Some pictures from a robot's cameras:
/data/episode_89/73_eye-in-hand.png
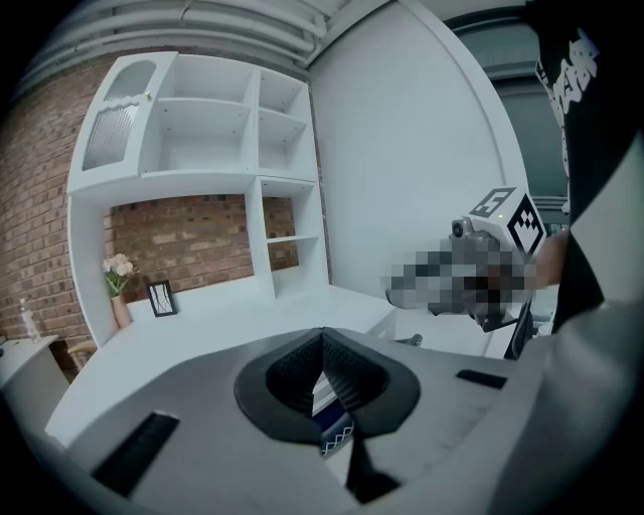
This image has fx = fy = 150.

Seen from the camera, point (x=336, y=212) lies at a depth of 104.6 cm.
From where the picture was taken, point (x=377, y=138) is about 68.8 cm away.
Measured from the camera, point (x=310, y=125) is 64.0 cm away.
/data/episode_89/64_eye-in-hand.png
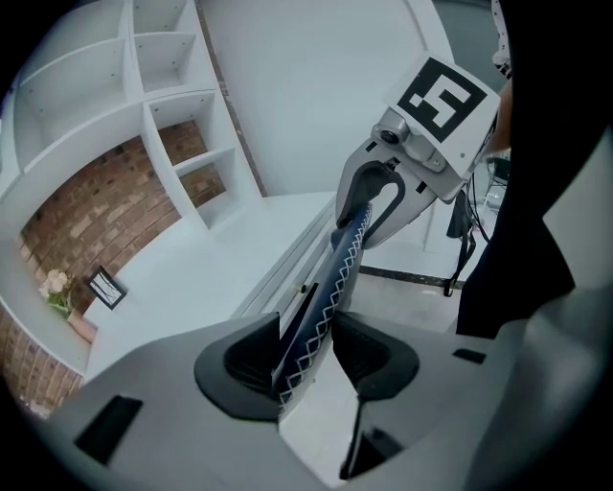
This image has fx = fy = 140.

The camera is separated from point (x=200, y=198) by 64.9 cm.
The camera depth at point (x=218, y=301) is 21.3 cm.
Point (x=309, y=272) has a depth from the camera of 36.9 cm.
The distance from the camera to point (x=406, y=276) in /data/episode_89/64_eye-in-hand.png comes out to 85.8 cm.
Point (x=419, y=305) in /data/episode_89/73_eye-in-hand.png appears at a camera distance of 12.6 cm.
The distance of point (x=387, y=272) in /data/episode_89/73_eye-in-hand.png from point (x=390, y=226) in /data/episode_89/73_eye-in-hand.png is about 25.3 cm.
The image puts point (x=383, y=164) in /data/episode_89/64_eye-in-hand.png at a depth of 12.7 cm.
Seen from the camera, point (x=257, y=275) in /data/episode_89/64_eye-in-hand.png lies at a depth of 24.1 cm.
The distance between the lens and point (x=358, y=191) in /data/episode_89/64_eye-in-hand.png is 16.7 cm.
